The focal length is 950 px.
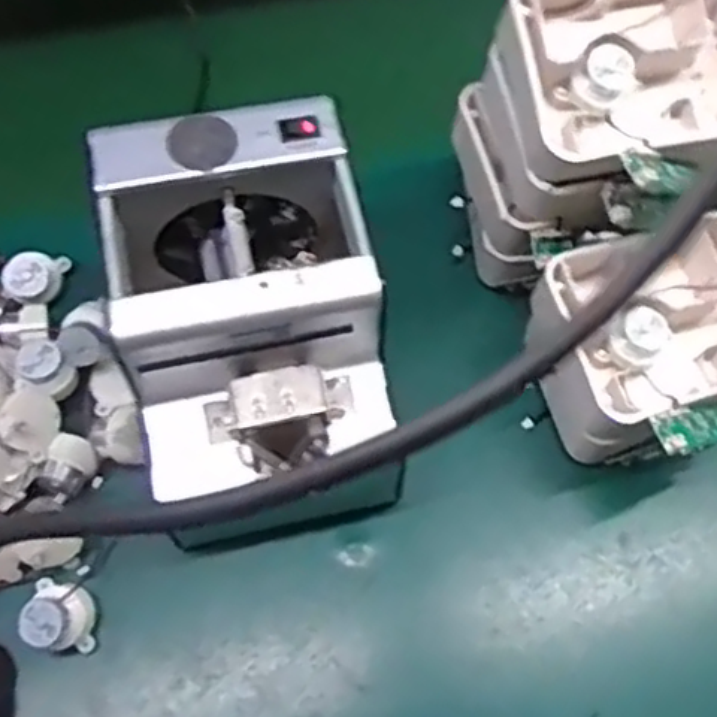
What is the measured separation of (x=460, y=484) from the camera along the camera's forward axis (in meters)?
0.553

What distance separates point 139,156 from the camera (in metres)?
0.470

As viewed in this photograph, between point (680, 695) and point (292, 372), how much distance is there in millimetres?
271

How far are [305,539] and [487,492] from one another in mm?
108

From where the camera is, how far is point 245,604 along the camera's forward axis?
1.711ft

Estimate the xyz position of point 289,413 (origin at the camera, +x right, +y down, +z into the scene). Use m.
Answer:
(-0.033, 0.026, 0.465)

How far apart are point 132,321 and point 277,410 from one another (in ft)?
0.262

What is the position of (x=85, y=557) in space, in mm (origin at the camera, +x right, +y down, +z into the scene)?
(-147, 108, 529)

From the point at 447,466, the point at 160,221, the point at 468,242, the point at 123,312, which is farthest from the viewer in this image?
the point at 468,242

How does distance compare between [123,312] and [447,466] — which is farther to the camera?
[447,466]

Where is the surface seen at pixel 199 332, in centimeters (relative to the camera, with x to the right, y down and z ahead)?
(-7.3, -1.2, 44.6)

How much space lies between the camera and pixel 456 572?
53.4 centimetres

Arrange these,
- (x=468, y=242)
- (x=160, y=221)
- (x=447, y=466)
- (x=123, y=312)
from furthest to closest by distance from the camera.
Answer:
(x=468, y=242) → (x=447, y=466) → (x=160, y=221) → (x=123, y=312)

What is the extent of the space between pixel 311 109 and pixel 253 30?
272 millimetres

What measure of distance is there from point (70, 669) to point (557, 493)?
28.1cm

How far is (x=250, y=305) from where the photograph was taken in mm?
443

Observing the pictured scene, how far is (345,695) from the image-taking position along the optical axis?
0.510 m

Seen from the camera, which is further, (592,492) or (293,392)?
(592,492)

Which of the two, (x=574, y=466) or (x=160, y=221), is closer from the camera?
(x=160, y=221)

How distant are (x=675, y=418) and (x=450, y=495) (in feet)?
0.451

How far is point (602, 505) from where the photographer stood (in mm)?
558

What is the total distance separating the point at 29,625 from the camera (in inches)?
19.33

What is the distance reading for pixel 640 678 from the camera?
510 millimetres
